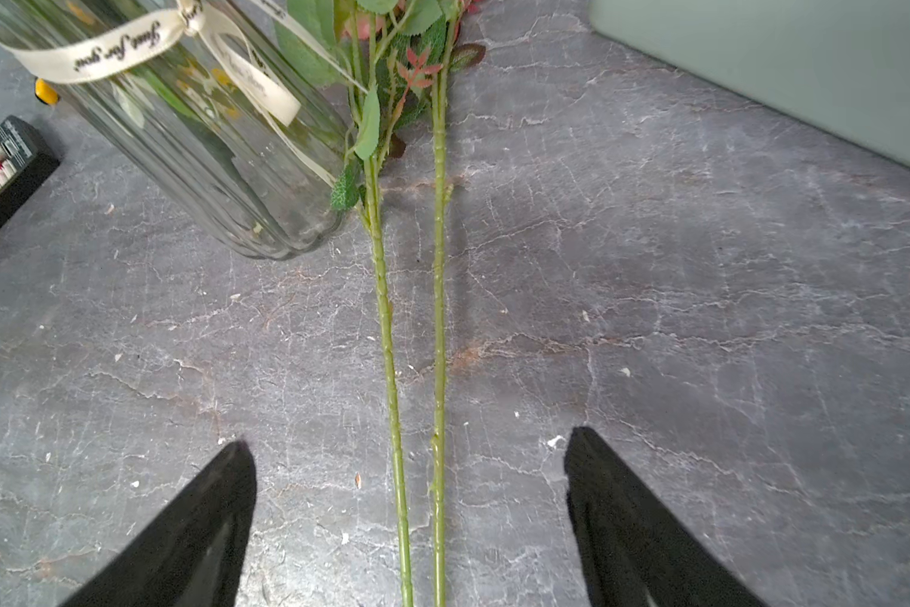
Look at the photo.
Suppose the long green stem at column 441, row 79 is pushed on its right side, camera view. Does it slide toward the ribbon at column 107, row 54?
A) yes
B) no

A

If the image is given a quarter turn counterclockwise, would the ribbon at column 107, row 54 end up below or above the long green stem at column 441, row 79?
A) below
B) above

A

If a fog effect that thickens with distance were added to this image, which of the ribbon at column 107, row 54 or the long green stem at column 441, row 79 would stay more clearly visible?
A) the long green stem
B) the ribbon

B

